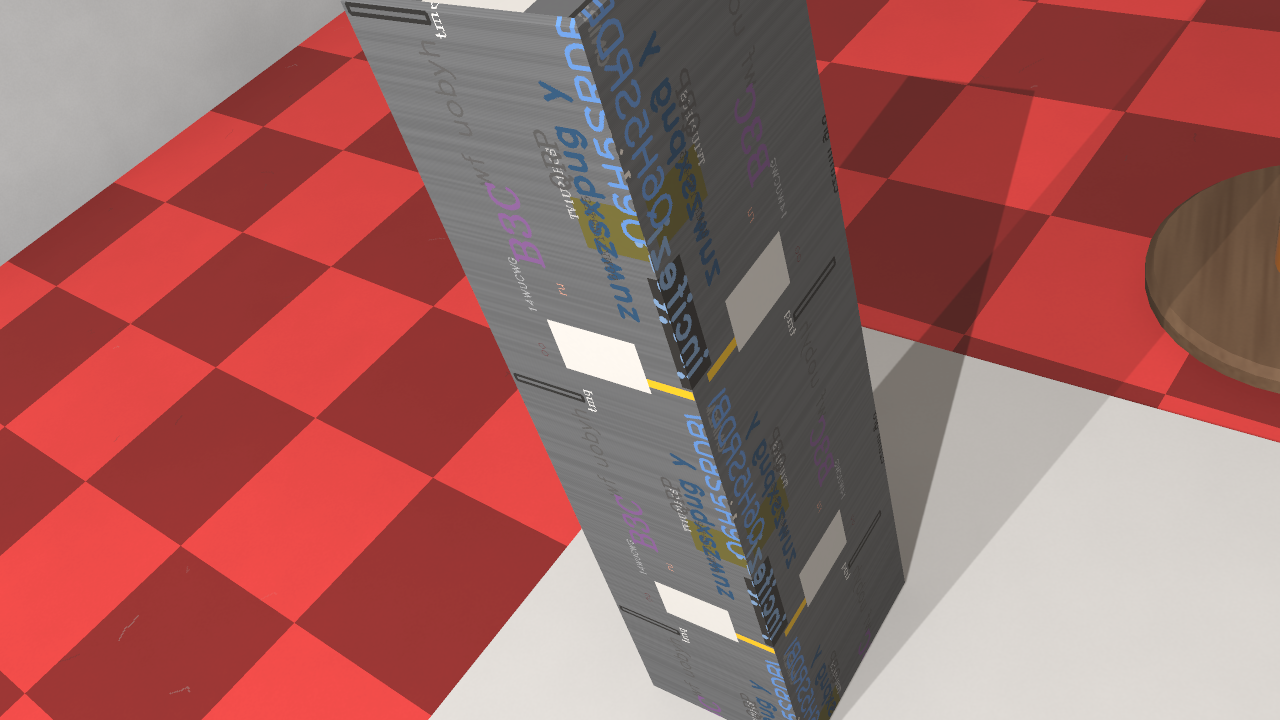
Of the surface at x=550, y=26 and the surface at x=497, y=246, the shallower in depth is the surface at x=550, y=26.
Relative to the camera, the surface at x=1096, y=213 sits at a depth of 35.3cm.
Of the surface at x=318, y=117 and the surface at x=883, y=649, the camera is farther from the surface at x=318, y=117.
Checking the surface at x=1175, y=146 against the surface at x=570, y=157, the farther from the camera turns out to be the surface at x=1175, y=146.
